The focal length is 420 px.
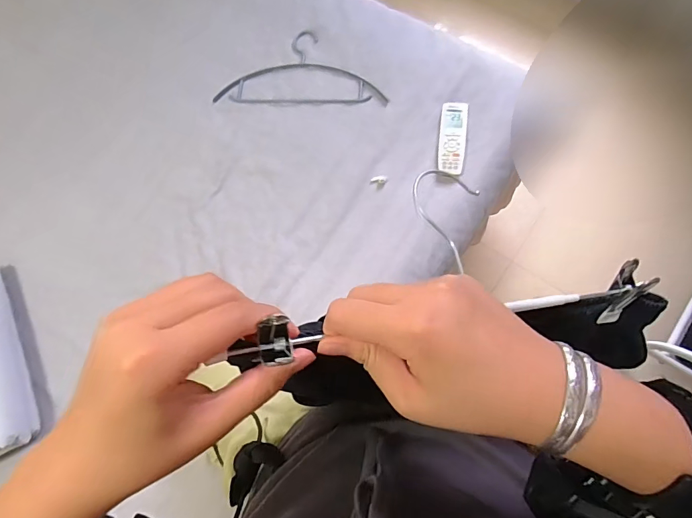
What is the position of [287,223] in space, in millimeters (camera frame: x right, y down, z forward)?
(-119, -72, 864)

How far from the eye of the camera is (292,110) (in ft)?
3.02

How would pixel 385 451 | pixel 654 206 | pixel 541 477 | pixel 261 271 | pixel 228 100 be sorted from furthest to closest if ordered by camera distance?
pixel 654 206, pixel 228 100, pixel 261 271, pixel 385 451, pixel 541 477

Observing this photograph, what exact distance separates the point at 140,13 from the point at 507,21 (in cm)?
138.2

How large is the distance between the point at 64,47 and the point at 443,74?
0.89 metres

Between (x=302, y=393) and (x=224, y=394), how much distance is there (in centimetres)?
17.8

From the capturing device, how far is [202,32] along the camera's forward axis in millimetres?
995

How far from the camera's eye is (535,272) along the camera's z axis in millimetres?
1171

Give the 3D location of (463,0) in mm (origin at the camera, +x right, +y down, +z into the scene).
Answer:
(495, -1084, 1766)

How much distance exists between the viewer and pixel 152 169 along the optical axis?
94.1 cm

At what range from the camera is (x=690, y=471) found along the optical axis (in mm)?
185

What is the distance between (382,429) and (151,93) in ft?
3.15

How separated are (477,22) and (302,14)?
3.701 feet

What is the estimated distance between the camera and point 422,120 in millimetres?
867

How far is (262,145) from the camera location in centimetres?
92.3

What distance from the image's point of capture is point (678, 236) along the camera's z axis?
3.950 feet

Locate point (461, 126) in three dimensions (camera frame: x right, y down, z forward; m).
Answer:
(0.238, -0.270, 0.856)

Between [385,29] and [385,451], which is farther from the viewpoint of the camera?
[385,29]

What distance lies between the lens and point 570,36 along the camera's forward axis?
157.1 cm

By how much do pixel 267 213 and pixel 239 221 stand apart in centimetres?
6.2

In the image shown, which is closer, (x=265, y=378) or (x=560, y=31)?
(x=265, y=378)

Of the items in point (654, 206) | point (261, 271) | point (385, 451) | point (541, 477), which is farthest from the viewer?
point (654, 206)

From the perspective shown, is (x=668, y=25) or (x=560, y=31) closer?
(x=668, y=25)
